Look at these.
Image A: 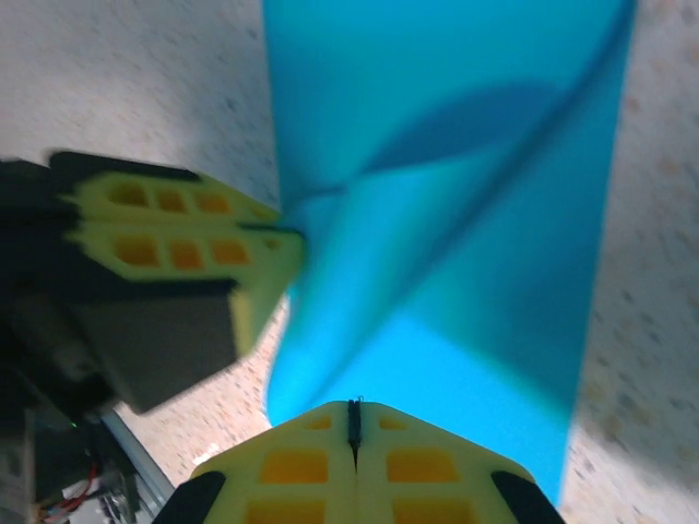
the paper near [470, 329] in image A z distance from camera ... 104 mm.
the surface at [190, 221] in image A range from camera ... 117 mm.
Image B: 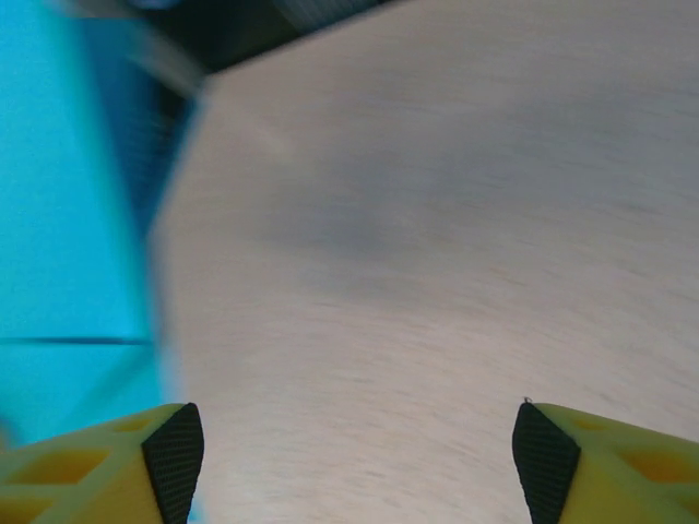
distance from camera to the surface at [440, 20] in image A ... 94 mm.
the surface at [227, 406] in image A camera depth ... 212 mm.
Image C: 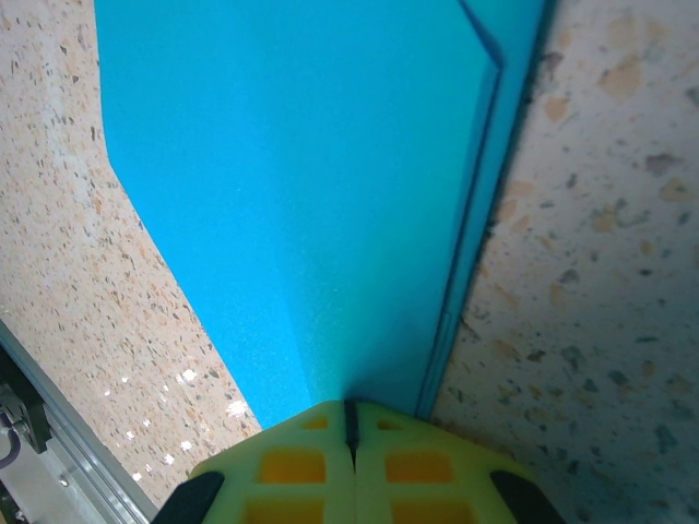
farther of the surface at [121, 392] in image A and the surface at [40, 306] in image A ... The surface at [121, 392] in image A.
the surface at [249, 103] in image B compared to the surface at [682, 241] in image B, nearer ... The surface at [682, 241] in image B.
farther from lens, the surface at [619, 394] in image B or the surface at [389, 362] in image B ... The surface at [389, 362] in image B.
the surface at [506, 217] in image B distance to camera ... 339 mm.
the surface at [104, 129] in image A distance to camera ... 250 mm.
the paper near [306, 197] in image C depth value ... 76 mm.
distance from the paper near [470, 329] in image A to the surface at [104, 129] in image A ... 248 mm.
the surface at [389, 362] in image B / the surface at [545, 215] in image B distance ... 170 mm.
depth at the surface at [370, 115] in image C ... 62 mm.
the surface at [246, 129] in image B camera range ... 654 mm.
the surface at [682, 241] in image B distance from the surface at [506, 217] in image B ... 115 mm.
